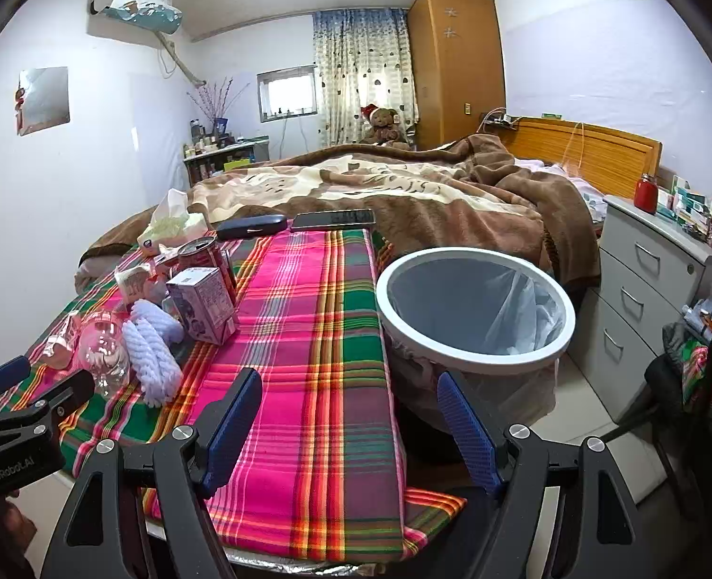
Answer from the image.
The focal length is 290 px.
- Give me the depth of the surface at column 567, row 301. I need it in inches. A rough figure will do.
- Approximately 11 inches.
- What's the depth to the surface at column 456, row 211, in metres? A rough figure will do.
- Close to 0.74 metres.
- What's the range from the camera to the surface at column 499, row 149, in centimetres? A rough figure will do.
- Approximately 138 centimetres.
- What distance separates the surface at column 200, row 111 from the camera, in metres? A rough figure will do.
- Roughly 2.20 metres from the viewpoint.
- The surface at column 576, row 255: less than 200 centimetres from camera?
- Yes.
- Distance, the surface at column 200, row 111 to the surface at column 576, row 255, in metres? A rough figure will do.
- approx 3.13 metres
